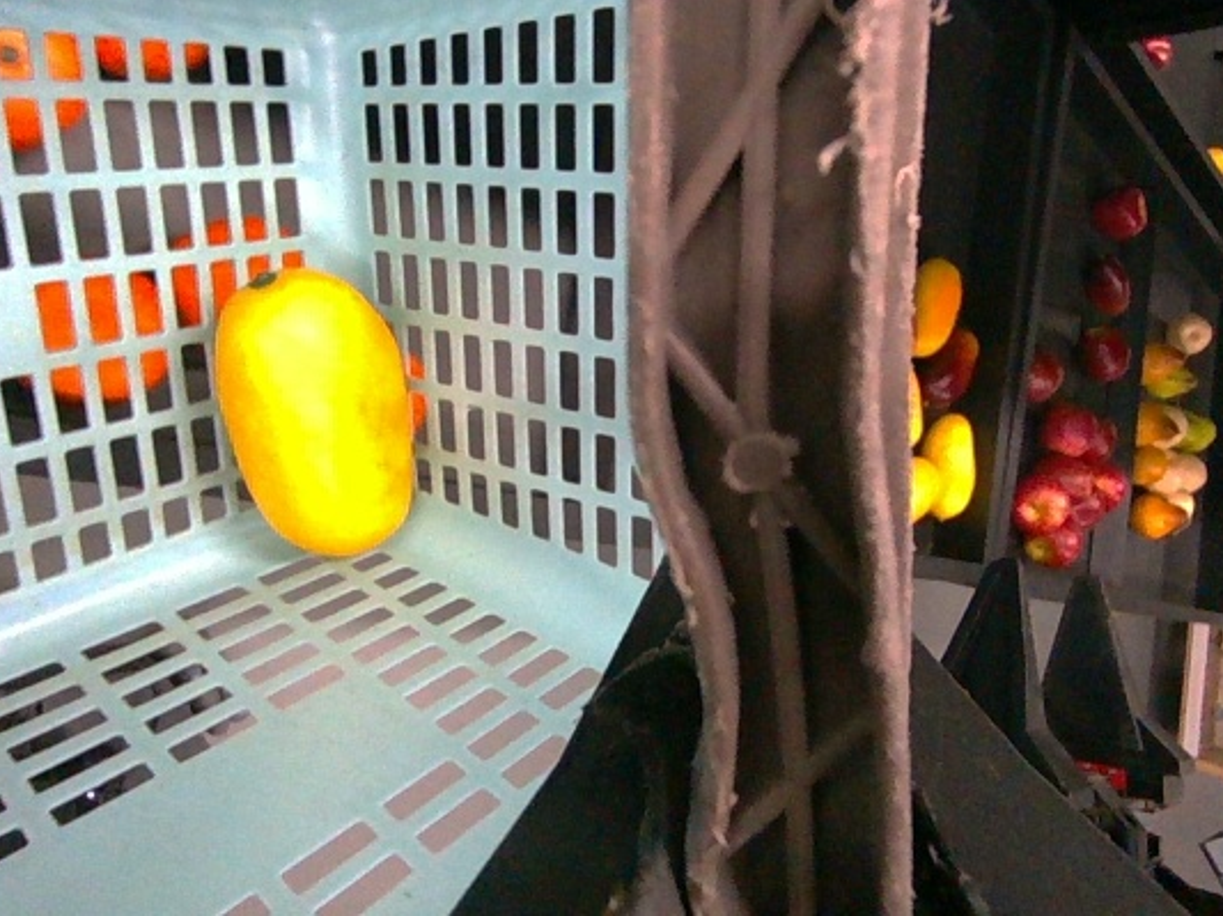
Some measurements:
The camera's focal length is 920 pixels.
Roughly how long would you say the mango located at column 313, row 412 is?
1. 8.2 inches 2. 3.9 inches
2
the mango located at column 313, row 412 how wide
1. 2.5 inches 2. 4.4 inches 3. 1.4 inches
1
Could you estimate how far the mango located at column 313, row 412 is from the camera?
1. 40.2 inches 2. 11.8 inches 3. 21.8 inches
2
